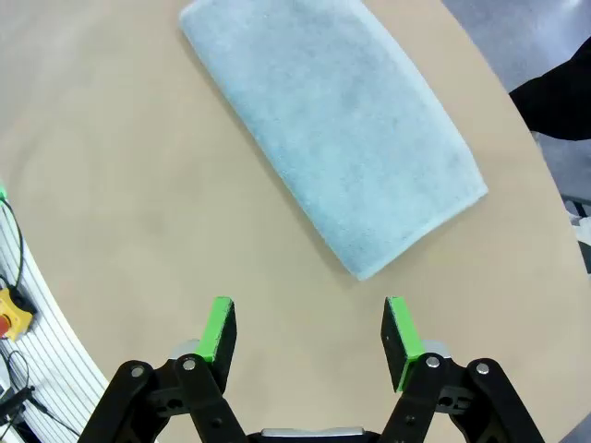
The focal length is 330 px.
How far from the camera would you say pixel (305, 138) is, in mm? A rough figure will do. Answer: 318 mm.
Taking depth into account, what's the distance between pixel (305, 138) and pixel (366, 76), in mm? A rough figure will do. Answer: 92 mm.
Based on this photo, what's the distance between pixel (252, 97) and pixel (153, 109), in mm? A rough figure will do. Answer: 110 mm.
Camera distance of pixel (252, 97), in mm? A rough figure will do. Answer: 316 mm.
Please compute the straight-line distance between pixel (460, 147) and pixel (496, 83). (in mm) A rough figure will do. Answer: 98 mm.
